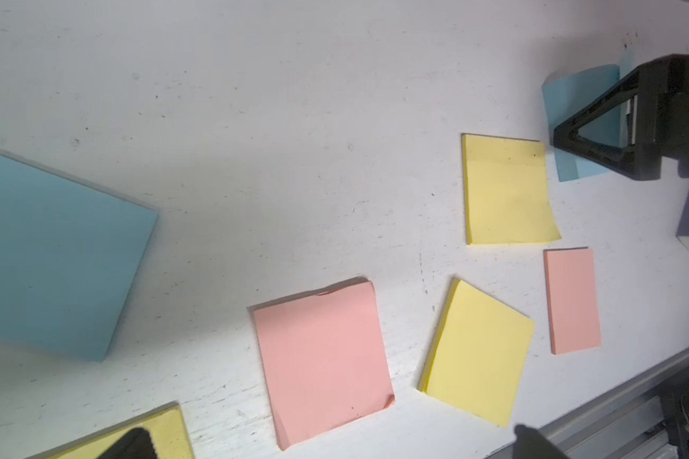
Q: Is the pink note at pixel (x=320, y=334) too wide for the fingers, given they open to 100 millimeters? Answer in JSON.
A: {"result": false}
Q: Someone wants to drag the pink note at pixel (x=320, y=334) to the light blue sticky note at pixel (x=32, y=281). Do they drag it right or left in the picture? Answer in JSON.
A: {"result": "left"}
